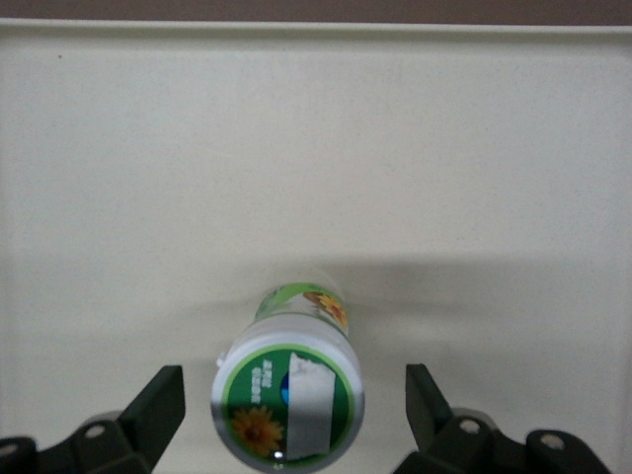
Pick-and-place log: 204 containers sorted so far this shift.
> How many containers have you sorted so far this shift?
204 containers
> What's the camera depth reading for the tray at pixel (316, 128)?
204 mm
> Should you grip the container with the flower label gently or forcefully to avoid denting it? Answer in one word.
Gently
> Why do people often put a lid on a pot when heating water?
A lid traps heat so the water boils sooner.
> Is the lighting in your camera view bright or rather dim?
Rather dim
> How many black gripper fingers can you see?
You can see two black gripper fingers.
